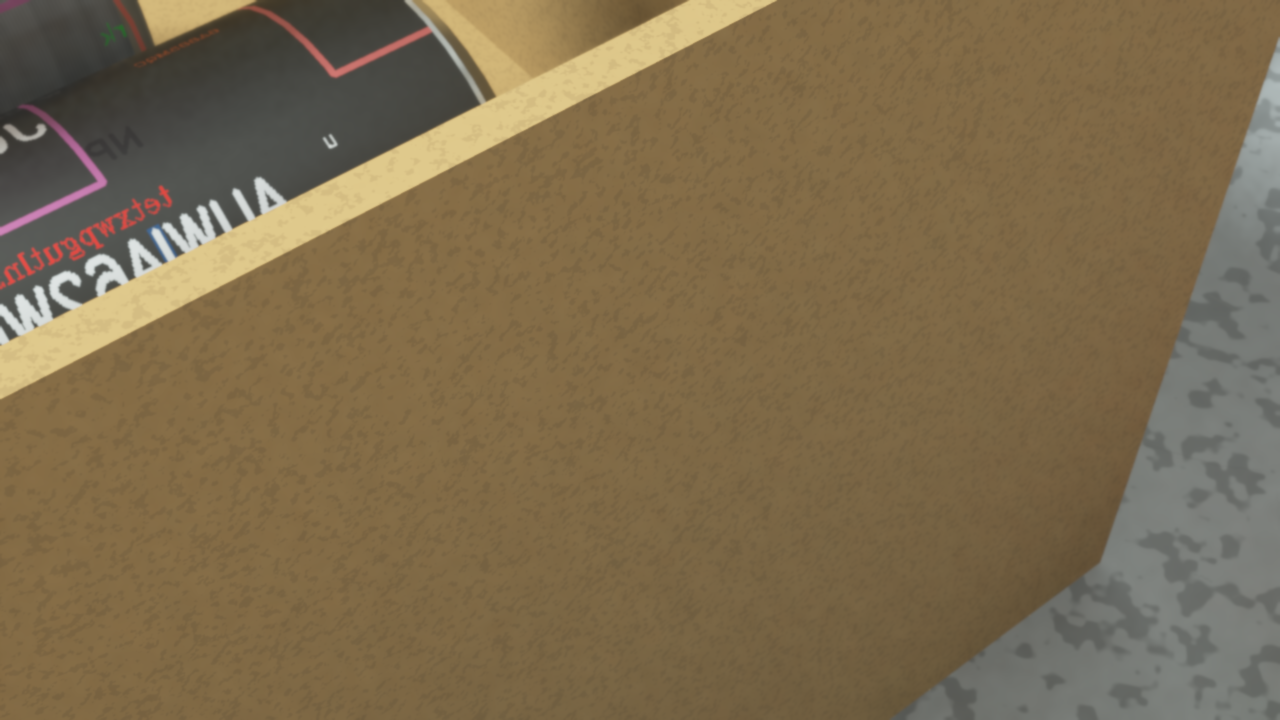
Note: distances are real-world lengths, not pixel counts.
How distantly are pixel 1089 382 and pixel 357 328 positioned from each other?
0.486 ft

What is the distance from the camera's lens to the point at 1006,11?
19.6 cm

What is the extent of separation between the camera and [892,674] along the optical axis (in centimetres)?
30.1

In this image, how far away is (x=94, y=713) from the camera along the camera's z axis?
0.169 meters

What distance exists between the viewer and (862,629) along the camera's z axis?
28.0cm

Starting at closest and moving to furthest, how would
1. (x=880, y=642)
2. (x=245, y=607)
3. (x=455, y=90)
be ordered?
(x=245, y=607) → (x=880, y=642) → (x=455, y=90)

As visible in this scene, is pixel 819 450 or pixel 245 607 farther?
pixel 819 450

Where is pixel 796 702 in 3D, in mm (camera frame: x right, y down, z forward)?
(23, 51, 281)

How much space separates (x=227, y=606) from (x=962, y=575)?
0.150 metres

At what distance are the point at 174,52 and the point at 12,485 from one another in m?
0.178

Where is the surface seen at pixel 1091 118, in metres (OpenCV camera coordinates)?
(0.054, -0.029, 0.224)

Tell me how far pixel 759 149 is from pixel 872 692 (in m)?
0.141

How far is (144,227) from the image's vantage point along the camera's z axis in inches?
11.26

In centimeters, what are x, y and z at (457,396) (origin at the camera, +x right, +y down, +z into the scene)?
(-1.7, 0.3, 17.5)

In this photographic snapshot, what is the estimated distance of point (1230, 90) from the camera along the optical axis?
24.5cm

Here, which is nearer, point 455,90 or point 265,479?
point 265,479

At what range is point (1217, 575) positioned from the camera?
33.3cm

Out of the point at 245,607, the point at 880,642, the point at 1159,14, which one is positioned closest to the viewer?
the point at 245,607

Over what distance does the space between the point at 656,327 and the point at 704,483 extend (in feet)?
0.110

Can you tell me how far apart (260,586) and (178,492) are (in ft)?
0.063

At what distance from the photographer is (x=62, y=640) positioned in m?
0.160

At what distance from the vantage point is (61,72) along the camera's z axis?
33.7 cm

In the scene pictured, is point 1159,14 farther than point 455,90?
No
